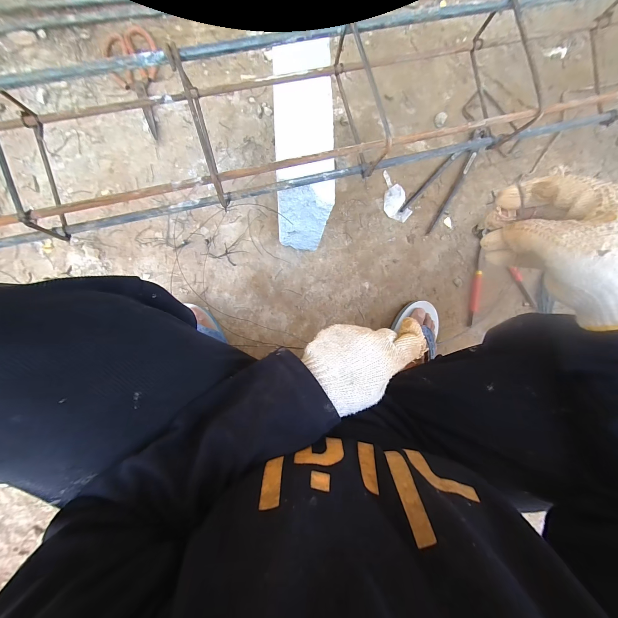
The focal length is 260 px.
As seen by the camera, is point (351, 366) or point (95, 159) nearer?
point (351, 366)

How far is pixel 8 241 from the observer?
295mm

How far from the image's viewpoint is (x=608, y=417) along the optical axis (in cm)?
20.6

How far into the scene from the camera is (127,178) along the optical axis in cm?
50.5

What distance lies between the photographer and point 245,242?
1.730 ft

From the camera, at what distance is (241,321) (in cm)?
53.5

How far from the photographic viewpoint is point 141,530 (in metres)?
0.179

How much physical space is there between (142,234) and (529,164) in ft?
2.756

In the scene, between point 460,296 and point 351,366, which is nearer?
point 351,366

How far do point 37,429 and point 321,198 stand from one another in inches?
13.65

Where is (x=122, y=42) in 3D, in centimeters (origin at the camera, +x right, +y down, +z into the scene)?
(-33.8, -48.1, 47.7)

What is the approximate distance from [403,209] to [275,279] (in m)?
0.310

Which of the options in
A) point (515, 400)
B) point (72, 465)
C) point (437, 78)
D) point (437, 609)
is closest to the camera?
point (437, 609)

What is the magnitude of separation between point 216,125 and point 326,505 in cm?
62.4

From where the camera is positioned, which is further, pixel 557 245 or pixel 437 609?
pixel 557 245

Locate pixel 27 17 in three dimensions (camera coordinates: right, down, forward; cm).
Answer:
(-48.6, -50.3, 45.5)

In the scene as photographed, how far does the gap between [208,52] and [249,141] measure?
0.255 metres

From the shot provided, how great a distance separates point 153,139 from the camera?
49.5cm

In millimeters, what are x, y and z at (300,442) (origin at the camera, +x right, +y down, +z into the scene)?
(-7, 112, 220)

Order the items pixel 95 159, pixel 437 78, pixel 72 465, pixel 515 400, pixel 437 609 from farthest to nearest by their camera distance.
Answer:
pixel 437 78 > pixel 95 159 > pixel 515 400 > pixel 72 465 > pixel 437 609

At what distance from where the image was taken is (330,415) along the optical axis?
0.229m

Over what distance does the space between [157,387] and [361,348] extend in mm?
181

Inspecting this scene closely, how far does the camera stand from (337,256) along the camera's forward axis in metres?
0.551
